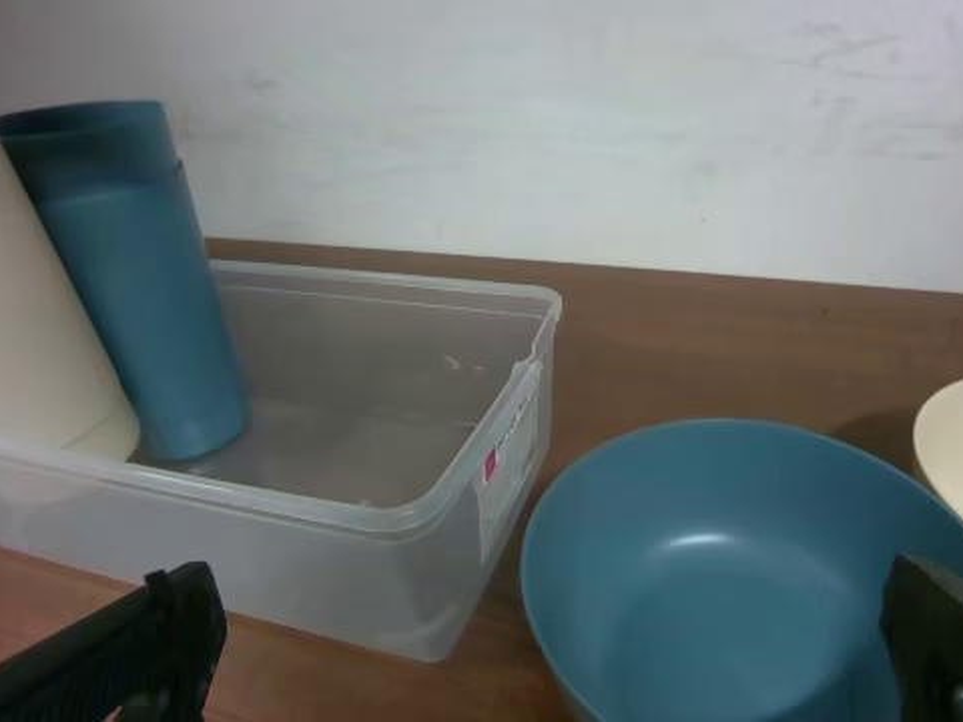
(1) Compute the displacement from the fingertips to the blue cup at (x=89, y=149) in the end-effector frame. No need to be exact.
Solution: To bring the fingertips to the blue cup at (x=89, y=149), the gripper must move 21 cm left, 4 cm up and 24 cm forward.
(2) how much further does the gripper need to advance to be level with the blue bowl at (x=717, y=534)
No need to be exact.
Solution: The along-axis distance from the fingertips to the blue bowl at (x=717, y=534) works out to 18 cm.
(3) If I wanted my jaws lined up with the container at (x=348, y=512), how far would I slide sideways? No need to be exact.
Solution: Measured left/right from the fingertips, the container at (x=348, y=512) sits 7 cm left.
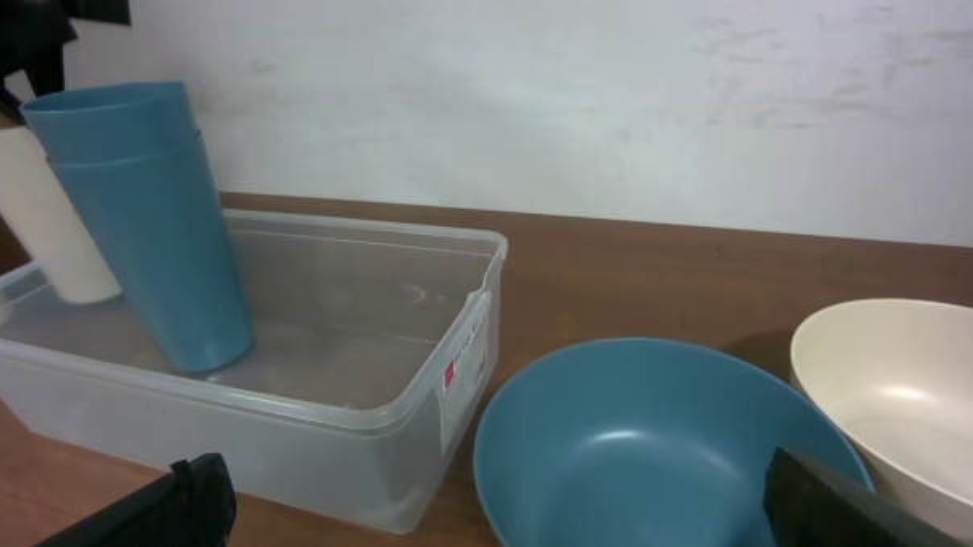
(4) Compute the displacement from the fingertips to the blue cup at (x=99, y=123) in the end-effector frame. No need to be exact.
Solution: To bring the fingertips to the blue cup at (x=99, y=123), the gripper must move 22 cm left, 3 cm up and 23 cm forward.
(5) how much further does the gripper need to advance to be level with the blue bowl at (x=632, y=431)
No need to be exact.
Solution: The along-axis distance from the fingertips to the blue bowl at (x=632, y=431) works out to 18 cm.
(6) If I wanted my jaws lined up with the container at (x=334, y=415), how far would I slide sideways? No need to be exact.
Solution: Measured left/right from the fingertips, the container at (x=334, y=415) sits 7 cm left.
